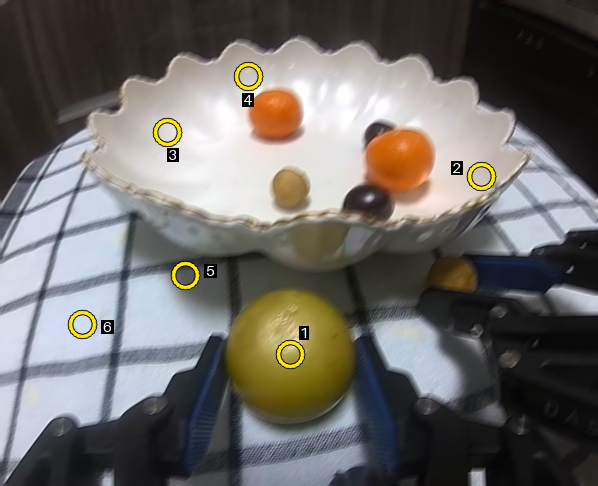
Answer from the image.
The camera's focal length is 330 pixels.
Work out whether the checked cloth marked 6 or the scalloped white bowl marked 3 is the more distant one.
the scalloped white bowl
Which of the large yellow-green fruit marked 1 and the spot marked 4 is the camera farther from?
the spot marked 4
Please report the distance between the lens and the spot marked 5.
0.169 m
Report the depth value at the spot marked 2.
0.174 m
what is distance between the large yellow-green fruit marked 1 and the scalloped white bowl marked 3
0.214 m
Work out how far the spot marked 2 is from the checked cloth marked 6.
0.244 m
